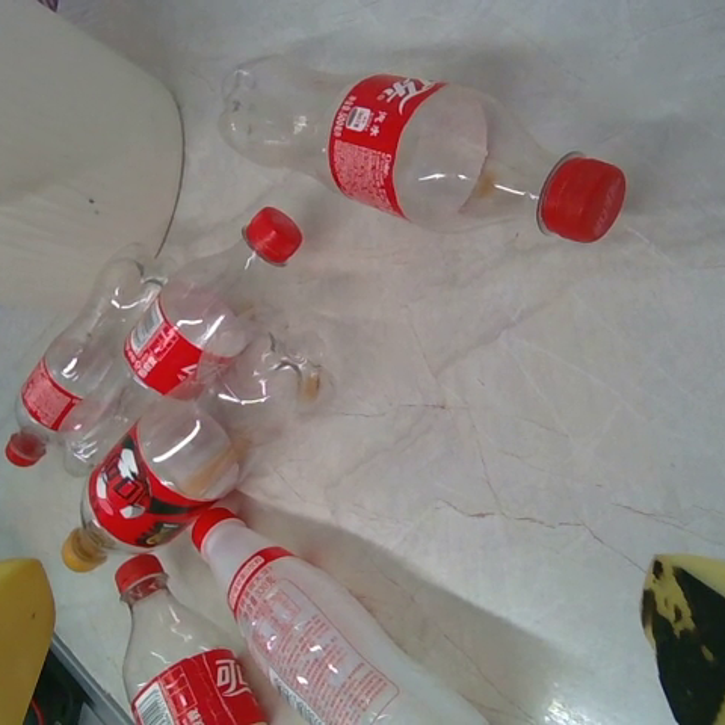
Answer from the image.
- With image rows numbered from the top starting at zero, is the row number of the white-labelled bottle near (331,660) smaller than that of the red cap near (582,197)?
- No.
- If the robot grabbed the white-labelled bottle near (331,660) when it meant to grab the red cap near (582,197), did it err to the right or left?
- Left.
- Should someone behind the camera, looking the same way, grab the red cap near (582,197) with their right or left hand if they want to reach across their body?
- Left.
